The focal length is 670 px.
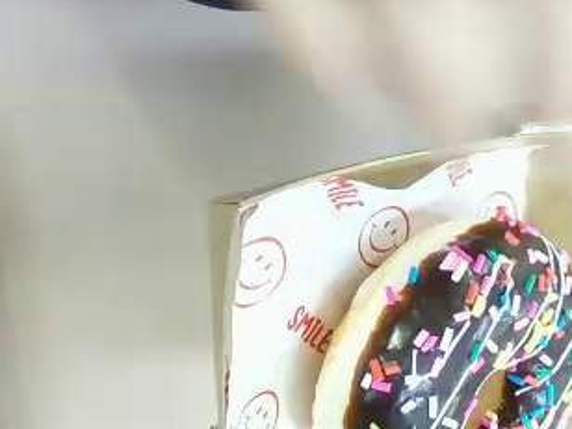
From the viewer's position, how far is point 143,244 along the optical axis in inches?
13.39

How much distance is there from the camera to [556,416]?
18.3cm

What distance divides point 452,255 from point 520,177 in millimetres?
43

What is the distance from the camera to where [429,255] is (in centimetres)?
15.9

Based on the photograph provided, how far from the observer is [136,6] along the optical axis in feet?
1.034

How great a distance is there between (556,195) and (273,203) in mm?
97

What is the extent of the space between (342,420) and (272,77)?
0.218m

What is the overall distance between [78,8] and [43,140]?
68 mm

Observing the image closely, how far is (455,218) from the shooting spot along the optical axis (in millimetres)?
173

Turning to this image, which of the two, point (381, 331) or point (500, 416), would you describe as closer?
point (381, 331)

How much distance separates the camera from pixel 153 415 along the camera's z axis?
1.184ft

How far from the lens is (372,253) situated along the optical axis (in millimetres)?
161

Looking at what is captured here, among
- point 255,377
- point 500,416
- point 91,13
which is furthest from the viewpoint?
point 91,13

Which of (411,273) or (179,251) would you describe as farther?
(179,251)

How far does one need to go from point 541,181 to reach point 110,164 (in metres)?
0.215

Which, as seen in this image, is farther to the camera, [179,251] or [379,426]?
[179,251]

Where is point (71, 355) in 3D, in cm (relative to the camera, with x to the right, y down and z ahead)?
(-11.6, 7.6, 34.5)

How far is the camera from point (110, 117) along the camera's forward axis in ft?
1.063

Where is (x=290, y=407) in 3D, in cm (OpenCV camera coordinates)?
(0.1, 4.7, 15.8)

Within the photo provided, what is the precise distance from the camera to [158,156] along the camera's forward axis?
333 mm

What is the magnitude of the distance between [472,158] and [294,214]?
0.056m

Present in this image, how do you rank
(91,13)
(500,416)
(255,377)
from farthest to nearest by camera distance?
1. (91,13)
2. (500,416)
3. (255,377)

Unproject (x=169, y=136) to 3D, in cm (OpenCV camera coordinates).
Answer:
(-5.7, -3.9, 33.1)
